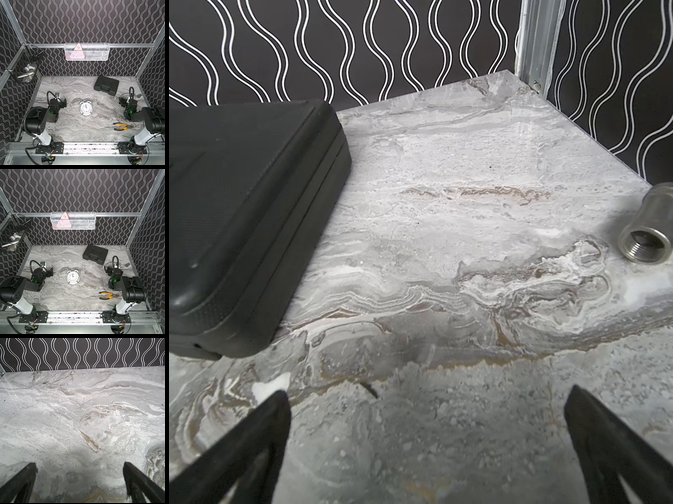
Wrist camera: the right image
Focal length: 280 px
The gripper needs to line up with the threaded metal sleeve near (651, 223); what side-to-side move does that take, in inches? Just about 5.0 in right.
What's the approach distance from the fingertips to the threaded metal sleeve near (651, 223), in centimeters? Still 9.1 cm.
